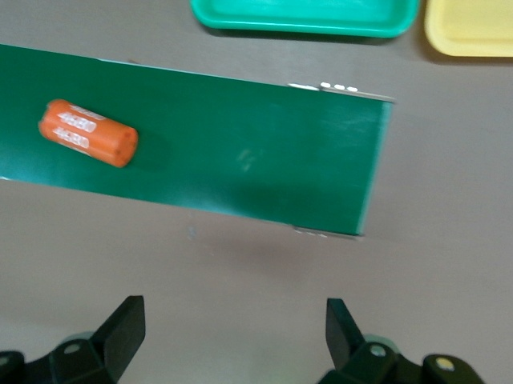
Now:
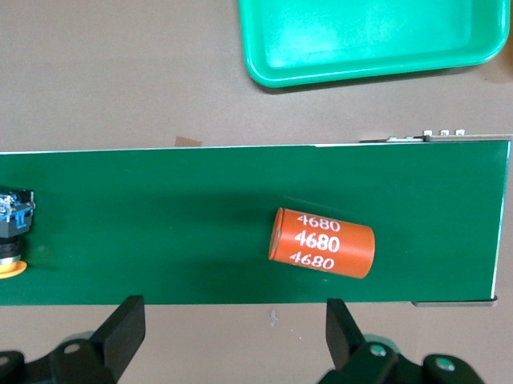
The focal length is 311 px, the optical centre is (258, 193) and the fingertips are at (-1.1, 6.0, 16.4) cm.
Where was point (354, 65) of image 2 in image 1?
[285, 20]
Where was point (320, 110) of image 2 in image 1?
[252, 56]
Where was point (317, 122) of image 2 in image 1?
[248, 67]
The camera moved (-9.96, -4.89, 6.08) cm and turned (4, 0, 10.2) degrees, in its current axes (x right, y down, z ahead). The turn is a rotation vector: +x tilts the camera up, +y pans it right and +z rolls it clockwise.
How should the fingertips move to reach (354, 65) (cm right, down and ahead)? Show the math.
Match in image 1: (285, 20)
Lens distortion: small
With the camera's turn undone = (285, 20) rotated by (-4, 0, -10.2) degrees = (256, 45)
Disparity in x = 256 - 354 = -98 px
Pixels from centre = 256 - 258 = -2 px
Depth = (focal length * move right - pixels from centre * move ahead) / disparity = (311 * (-9.96) - (-2) * 6.08) / (-98) = (-3097.56 - (-12.16)) / (-98) = -3085.4 / (-98) = 31.5 cm
Right of the camera ~ 9.8 cm
Down from the camera ~ -13.1 cm
From the fingertips = (right, down, depth) - fingertips = (9.8, -13.1, 31.5) - (-1.1, 6.0, 16.4) = (10.9, -19.1, 15.1) cm
If I closed now, would that point be between the fingertips? no
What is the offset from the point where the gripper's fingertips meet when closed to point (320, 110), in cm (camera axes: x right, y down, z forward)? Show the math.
Match in image 1: (252, 56)
Lens distortion: small
With the camera's turn undone = (252, 56) rotated by (-4, 0, -10.2) degrees = (231, 84)
Disparity in x = 231 - 320 = -89 px
Pixels from centre = 231 - 258 = -27 px
Depth = (focal length * move right - pixels from centre * move ahead) / disparity = (311 * (-9.96) - (-27) * 6.08) / (-89) = (-3097.56 - (-164.16)) / (-89) = -2933.4 / (-89) = 33.0 cm
Right of the camera = (x - centre x) * depth / focal length = (320 - 258) * 33.0 / 311 = 6.6 cm
Down from the camera = (y - centre y) * depth / focal length = (110 - 193) * 33.0 / 311 = -8.8 cm
From the fingertips = (right, down, depth) - fingertips = (6.6, -8.8, 33.0) - (-1.1, 6.0, 16.4) = (7.7, -14.8, 16.6) cm
If I closed now, would that point be between the fingertips? no
